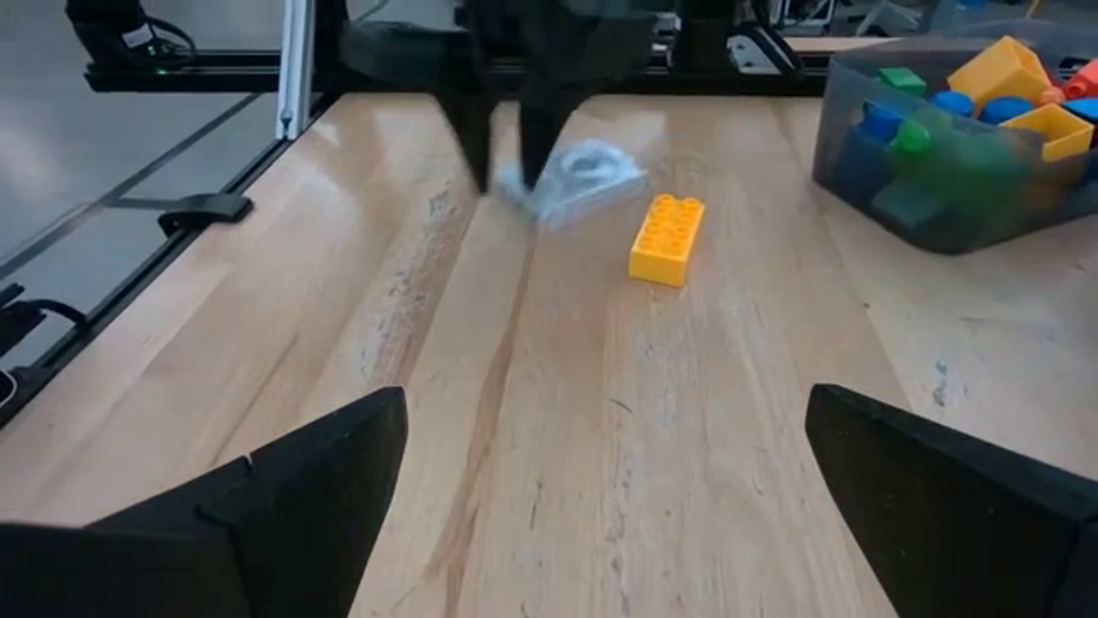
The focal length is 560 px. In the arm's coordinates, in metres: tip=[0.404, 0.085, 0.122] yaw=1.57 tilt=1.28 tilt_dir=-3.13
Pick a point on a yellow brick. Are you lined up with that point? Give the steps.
Yellow brick: at (666, 237)
Going straight down, the gripper lands: below the picture
Offset right in the picture ≈ 0.051 m
Offset up in the picture ≈ 0.209 m
Picture right, in the arm's axes = (cos(yaw), sin(yaw)) = (cos(1.57), sin(1.57)) = (0.001, 1.000)
Picture up, in the arm's axes = (-sin(yaw), cos(yaw)) = (-1.000, 0.001)
Move = offset right × picture right + offset up × picture up = 0.051 × (0.001, 1.000) + 0.209 × (-1.000, 0.001) = (-0.209, 0.051) m
New position = tip + move = (0.404, 0.085) + (-0.209, 0.051) = (0.195, 0.136) m
Distance to move = √((-0.209)² + 0.051²) = 0.215 m
Lined up (within 0.02 m)? 0.215 ≥ 0.02, so no
